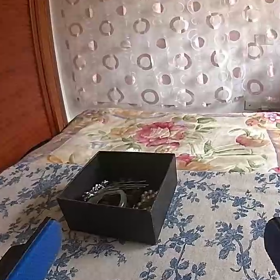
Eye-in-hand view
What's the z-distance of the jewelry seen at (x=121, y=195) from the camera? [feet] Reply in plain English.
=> The distance from the camera to the jewelry seen at (x=121, y=195) is 1.1 feet.
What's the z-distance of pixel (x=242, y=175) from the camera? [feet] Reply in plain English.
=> The distance from the camera to pixel (x=242, y=175) is 1.2 feet.
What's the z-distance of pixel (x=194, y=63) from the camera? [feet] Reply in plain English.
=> The distance from the camera to pixel (x=194, y=63) is 6.7 feet.
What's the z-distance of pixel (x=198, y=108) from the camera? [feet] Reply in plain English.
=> The distance from the camera to pixel (x=198, y=108) is 7.2 feet.
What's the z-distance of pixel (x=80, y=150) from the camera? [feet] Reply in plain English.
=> The distance from the camera to pixel (x=80, y=150) is 3.8 feet.
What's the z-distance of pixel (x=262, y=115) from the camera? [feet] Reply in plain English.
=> The distance from the camera to pixel (x=262, y=115) is 4.3 feet.
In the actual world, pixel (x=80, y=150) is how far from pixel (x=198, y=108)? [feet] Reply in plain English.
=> The distance from pixel (x=80, y=150) to pixel (x=198, y=108) is 4.4 feet.
